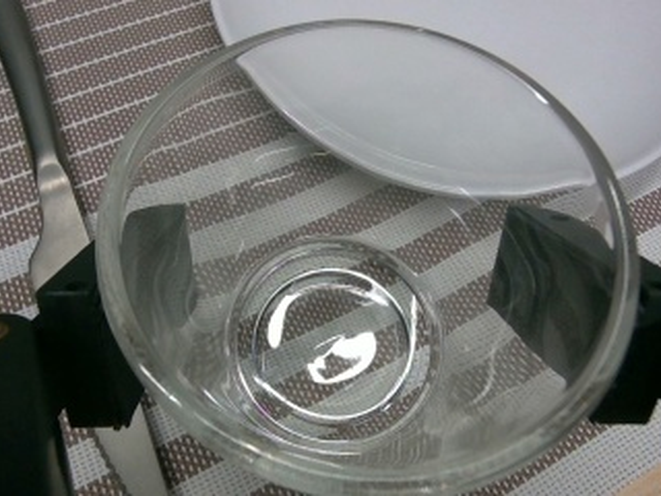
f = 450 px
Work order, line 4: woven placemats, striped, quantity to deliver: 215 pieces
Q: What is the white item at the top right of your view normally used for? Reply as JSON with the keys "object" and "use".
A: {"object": "plate", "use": "serving food"}
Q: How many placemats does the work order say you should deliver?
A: 215 pieces
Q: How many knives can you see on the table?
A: There is one knife.
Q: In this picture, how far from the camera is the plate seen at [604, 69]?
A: Roughly 17.9 cm
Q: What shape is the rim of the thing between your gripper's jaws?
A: Round, like a circle
